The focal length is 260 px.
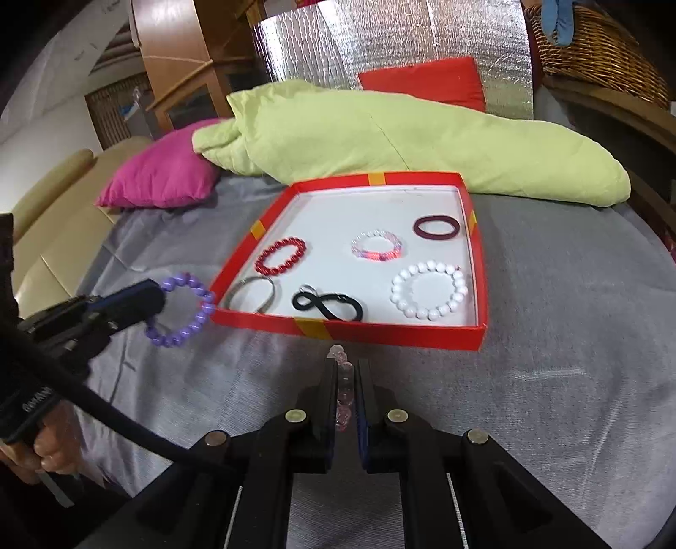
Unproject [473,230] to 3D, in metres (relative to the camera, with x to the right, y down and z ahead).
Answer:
(0.131, -0.066, 0.230)

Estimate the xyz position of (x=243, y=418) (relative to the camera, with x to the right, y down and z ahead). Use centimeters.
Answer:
(-7.8, 9.6, 17.9)

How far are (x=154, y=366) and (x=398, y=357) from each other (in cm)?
26.3

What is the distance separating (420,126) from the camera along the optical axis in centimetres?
32.2

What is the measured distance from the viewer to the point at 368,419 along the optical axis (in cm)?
7.9

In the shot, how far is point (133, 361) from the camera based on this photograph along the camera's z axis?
24.5 centimetres

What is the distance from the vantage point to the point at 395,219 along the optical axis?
11.95 inches

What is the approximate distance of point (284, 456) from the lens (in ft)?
0.20

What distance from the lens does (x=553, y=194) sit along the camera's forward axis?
0.27 metres

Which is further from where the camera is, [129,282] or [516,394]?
[129,282]

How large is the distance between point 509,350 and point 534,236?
174 mm

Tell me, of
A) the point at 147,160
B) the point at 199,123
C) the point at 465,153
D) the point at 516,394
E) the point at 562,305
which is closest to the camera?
the point at 516,394

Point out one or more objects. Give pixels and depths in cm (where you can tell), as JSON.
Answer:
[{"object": "red tray", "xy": [351, 327], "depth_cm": 18.9}, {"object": "purple bracelet", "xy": [186, 311]}]

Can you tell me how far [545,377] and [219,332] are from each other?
0.980 ft

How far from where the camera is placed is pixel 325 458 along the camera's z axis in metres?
0.07

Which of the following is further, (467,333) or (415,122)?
(415,122)

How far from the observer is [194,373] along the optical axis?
0.22m

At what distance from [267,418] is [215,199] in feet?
1.84
